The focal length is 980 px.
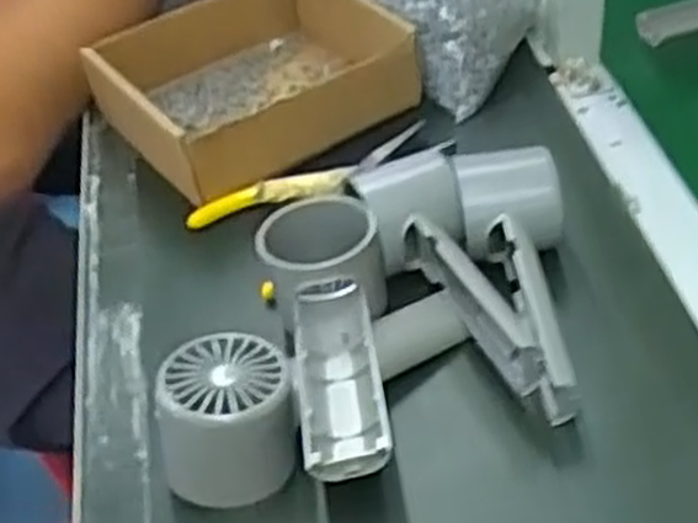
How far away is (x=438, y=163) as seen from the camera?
0.523 metres

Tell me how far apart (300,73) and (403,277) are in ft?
0.778

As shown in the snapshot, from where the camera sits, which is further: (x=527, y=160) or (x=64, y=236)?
(x=64, y=236)

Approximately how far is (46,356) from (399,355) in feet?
1.397

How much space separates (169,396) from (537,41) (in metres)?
0.392

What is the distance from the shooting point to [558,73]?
2.145ft

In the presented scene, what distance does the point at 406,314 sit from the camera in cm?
50.0

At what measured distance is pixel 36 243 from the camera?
888 mm

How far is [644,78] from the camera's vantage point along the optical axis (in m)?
0.678

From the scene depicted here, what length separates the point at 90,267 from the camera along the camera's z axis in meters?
0.573

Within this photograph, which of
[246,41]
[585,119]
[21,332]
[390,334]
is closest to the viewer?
[390,334]

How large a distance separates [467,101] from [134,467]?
0.314 meters

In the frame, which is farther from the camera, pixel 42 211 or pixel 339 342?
pixel 42 211

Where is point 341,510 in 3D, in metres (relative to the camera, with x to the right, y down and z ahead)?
(-0.002, 0.108, 0.432)

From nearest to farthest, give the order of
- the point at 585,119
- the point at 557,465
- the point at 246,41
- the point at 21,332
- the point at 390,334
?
the point at 557,465, the point at 390,334, the point at 585,119, the point at 246,41, the point at 21,332

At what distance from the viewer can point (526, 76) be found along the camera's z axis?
2.126 feet

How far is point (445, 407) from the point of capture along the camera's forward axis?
476mm

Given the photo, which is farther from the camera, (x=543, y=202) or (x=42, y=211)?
(x=42, y=211)

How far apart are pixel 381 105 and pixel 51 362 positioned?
0.365 m

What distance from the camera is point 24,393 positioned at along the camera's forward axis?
0.838 m

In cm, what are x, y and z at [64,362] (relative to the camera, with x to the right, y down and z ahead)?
(-22.0, 8.0, 82.2)

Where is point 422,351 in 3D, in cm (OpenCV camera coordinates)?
(3.7, 4.5, 48.8)

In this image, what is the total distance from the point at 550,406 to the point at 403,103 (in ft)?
0.872
